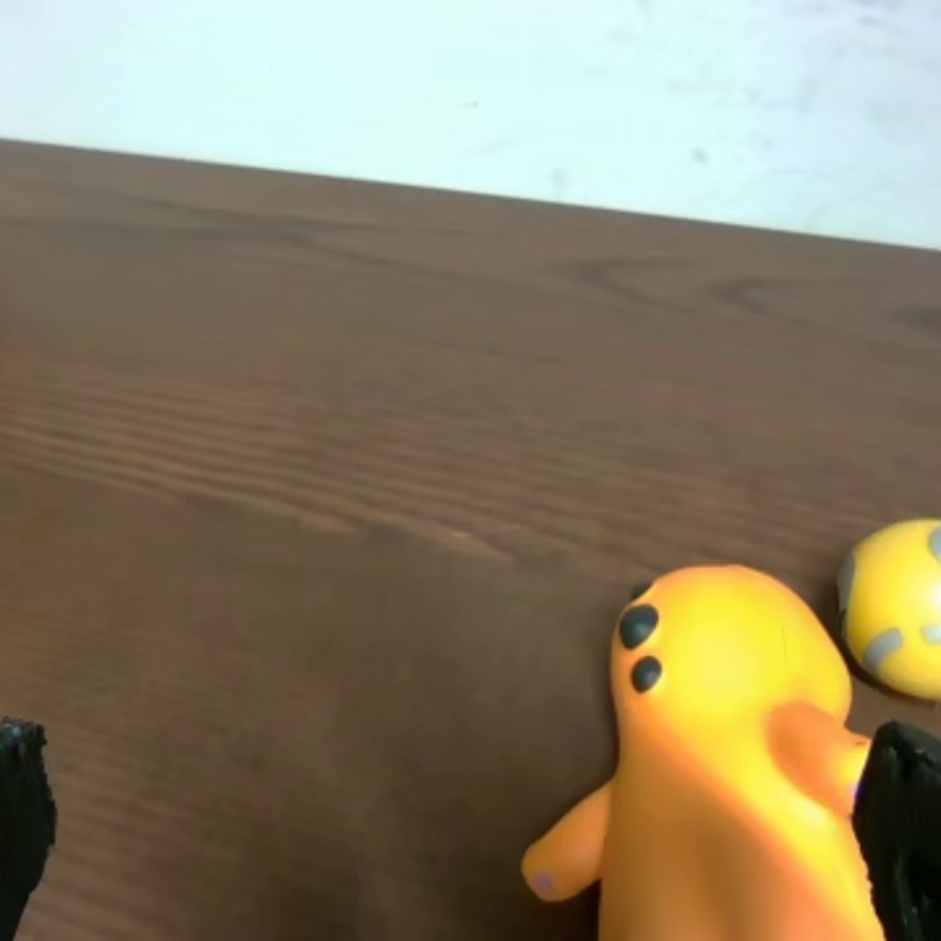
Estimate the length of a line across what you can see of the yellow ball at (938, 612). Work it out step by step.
Real span ≈ 5.6 cm
Opposite edges: (938, 521), (938, 699)
Apparent span = 699 − 521 = 178 px
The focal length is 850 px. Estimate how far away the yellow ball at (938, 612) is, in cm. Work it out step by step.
Depth = focal length × real span ÷ apparent span = 850 × 5.6 ÷ 178 = 26.7 cm
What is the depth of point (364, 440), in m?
0.383
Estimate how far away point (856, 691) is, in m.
0.286
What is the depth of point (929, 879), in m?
0.086
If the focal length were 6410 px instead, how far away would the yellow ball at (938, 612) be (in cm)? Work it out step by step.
Depth = focal length × real span ÷ apparent span = 6410 × 5.6 ÷ 178 = 201.7 cm
